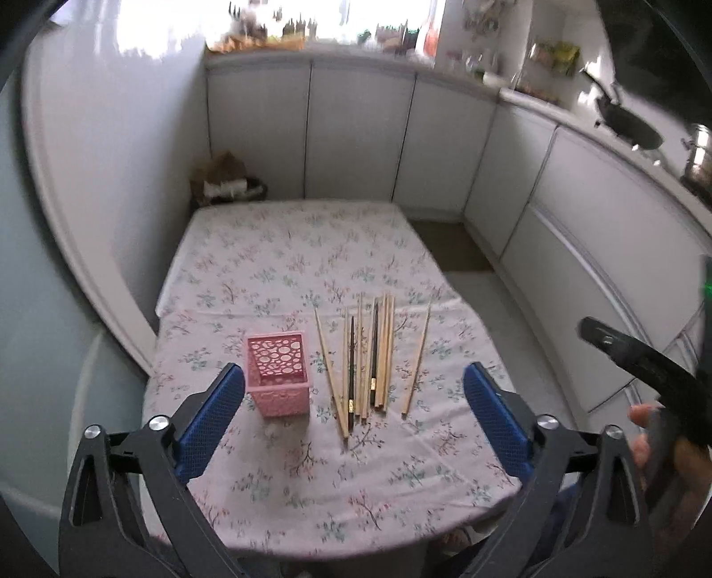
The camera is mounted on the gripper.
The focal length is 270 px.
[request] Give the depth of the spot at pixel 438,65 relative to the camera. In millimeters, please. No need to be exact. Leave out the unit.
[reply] 1114
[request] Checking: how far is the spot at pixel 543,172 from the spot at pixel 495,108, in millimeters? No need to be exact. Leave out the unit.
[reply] 425
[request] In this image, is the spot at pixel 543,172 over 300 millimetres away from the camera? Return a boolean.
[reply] true
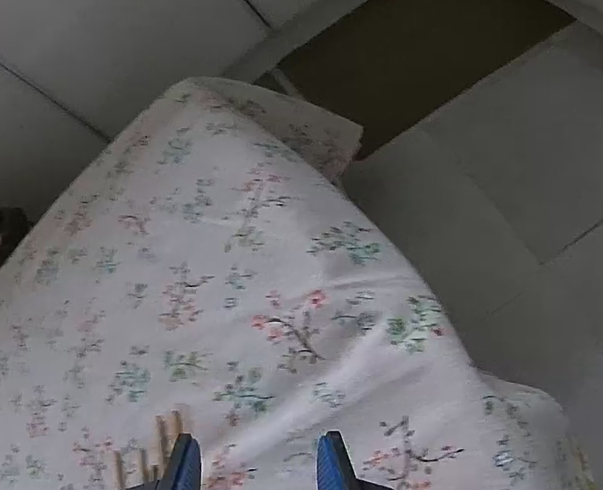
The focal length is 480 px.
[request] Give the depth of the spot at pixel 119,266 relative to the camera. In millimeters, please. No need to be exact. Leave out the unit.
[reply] 409
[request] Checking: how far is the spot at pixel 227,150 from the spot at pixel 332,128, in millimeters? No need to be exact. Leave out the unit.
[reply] 267
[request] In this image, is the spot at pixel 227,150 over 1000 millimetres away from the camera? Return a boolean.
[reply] false
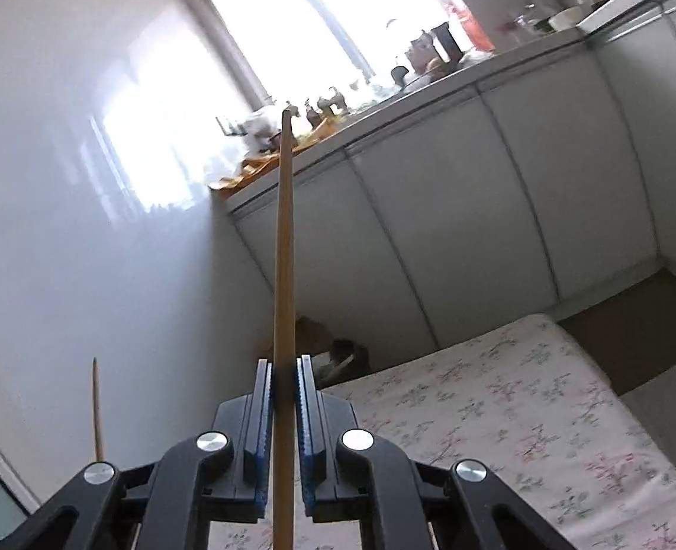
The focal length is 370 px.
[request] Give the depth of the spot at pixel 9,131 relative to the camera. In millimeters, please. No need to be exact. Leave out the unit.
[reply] 440
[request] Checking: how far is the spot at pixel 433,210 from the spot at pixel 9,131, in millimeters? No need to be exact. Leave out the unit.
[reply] 1001
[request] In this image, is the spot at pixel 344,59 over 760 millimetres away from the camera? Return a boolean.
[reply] true
